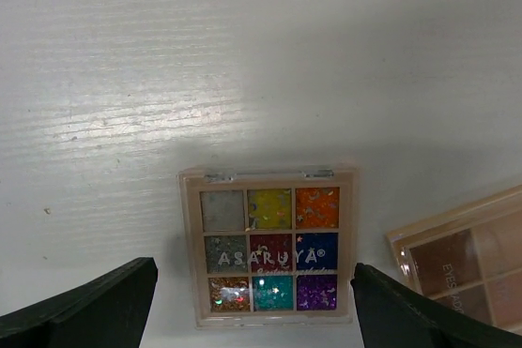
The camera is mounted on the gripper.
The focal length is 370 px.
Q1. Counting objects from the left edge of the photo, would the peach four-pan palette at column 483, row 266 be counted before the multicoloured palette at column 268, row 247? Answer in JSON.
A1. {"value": "no"}

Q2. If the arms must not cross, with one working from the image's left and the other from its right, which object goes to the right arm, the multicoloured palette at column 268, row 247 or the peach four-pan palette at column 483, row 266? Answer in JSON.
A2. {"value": "the peach four-pan palette"}

